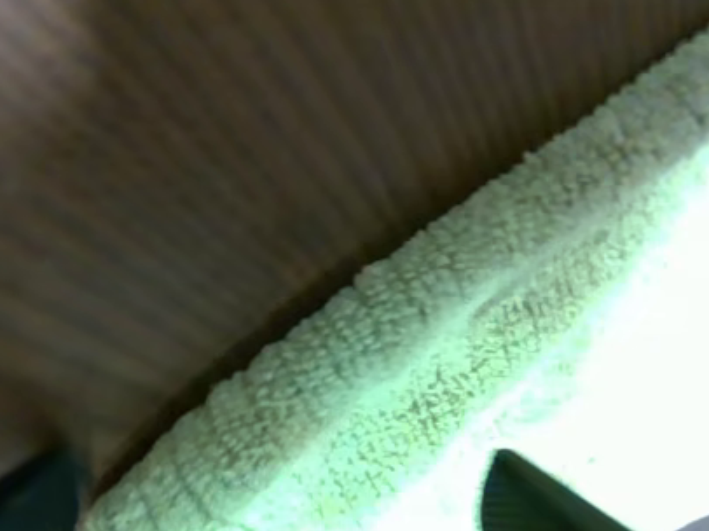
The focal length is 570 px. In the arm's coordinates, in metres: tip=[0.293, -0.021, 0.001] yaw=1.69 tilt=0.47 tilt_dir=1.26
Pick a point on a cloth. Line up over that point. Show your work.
Cloth: at (301, 488)
Going straight down, the gripper lands at: (261, 465)
Offset right in the image: about 0.008 m
Offset up in the image: about -0.011 m
Image right, in the arm's axes = (cos(yaw), sin(yaw)) = (cos(1.69), sin(1.69)) = (-0.119, 0.993)
Image up, in the arm's axes = (-sin(yaw), cos(yaw)) = (-0.993, -0.119)
Move = offset right * image right + offset up * image up = 0.008 * (-0.119, 0.993) + (-0.011) * (-0.993, -0.119) = (0.010, 0.009) m
Goal = tip + move = (0.293, -0.021) + (0.010, 0.009) = (0.303, -0.012) m
Distance to move = sqrt(0.010^2 + 0.009^2) = 0.013 m
Lined up before moving (within 0.02 m)? 0.013 < 0.02, so yes
